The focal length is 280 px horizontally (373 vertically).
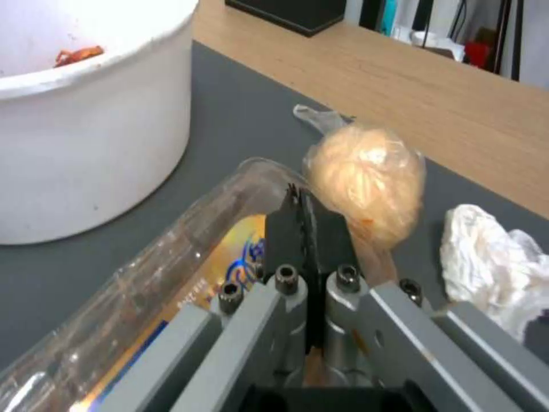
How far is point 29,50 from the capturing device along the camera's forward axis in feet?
0.86

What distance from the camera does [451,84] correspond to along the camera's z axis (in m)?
0.39

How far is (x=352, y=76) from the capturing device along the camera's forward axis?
383mm

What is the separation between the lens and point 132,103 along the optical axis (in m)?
0.16

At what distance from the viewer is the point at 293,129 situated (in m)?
0.28

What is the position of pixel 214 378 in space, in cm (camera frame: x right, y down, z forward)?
(-1.3, 2.8, 5.8)

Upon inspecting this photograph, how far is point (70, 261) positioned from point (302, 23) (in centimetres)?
42.3

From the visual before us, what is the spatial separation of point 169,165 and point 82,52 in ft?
0.49

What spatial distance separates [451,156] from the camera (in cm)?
28.2

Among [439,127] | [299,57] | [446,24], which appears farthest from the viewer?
[446,24]

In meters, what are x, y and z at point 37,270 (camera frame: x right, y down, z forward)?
(-0.142, 0.030, 0.164)

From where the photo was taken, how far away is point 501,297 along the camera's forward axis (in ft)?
0.51

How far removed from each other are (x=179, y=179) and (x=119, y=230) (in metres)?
0.06

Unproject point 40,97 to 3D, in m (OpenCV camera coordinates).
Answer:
(-0.106, -0.036, 0.125)

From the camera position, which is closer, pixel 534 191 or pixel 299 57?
pixel 534 191

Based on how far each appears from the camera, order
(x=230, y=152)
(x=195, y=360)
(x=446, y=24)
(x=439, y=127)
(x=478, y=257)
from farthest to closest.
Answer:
1. (x=446, y=24)
2. (x=439, y=127)
3. (x=230, y=152)
4. (x=478, y=257)
5. (x=195, y=360)

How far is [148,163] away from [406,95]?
318mm

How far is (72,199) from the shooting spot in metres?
0.17

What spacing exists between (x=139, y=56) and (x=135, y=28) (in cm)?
15.6

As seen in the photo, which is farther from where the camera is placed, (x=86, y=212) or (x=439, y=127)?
(x=439, y=127)

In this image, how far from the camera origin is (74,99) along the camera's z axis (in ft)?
0.45

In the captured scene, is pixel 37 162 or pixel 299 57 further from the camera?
pixel 299 57

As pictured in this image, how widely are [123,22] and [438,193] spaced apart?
1.058ft
